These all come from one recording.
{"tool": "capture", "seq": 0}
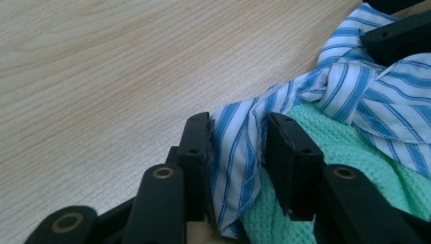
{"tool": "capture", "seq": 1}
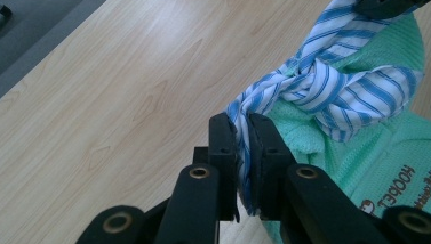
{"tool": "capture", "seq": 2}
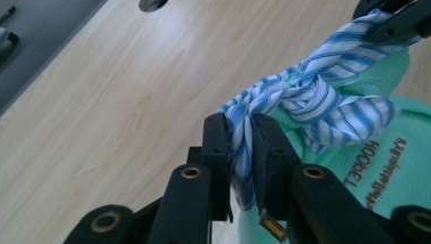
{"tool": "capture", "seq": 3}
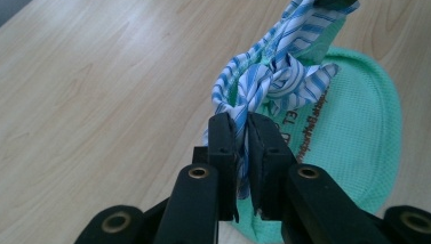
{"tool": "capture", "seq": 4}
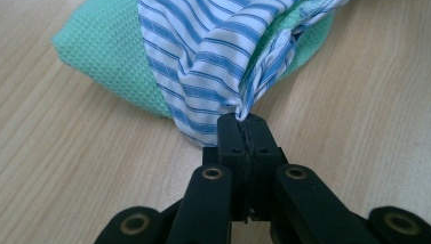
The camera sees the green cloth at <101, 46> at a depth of 11.5 cm.
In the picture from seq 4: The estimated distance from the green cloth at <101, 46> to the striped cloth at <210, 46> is 5.8 cm.
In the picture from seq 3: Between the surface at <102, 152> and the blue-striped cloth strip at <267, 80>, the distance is 18.5 cm.
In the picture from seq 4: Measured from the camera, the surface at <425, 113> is 12.2 cm away.
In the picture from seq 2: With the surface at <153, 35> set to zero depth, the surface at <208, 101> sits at -6.4 cm.
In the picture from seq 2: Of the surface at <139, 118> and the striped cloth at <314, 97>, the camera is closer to the striped cloth at <314, 97>.
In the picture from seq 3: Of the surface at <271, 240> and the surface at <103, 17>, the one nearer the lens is the surface at <271, 240>.
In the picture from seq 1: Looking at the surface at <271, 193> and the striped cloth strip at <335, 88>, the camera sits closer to the surface at <271, 193>.
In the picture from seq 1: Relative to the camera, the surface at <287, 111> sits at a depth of 10.7 cm.
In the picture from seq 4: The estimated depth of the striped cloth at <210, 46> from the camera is 9.0 cm.
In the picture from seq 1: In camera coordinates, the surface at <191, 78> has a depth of 29.0 cm.
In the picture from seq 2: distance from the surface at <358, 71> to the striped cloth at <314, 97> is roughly 4.3 cm
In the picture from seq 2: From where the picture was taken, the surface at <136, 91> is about 29.3 cm away.
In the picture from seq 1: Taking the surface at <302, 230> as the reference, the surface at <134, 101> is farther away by 22.3 cm.
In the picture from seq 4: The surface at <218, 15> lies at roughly 11.6 cm from the camera.
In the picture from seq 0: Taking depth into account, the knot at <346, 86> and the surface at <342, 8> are 7.4 cm apart.
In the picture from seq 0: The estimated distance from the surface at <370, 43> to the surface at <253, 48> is 5.6 cm.
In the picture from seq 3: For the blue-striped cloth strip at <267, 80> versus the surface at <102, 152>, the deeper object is the surface at <102, 152>.
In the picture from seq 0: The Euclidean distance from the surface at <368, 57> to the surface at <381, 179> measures 6.5 cm.
